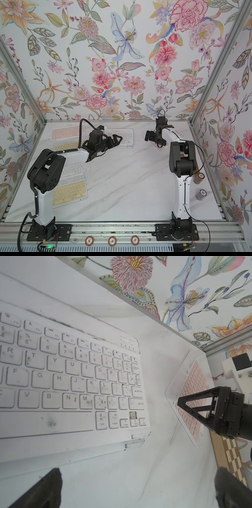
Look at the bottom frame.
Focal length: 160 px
The z-distance from the camera to the wooden chessboard at pixel (232, 456) is 41.8 cm.
The wooden chessboard at pixel (232, 456) lies to the gripper's right.
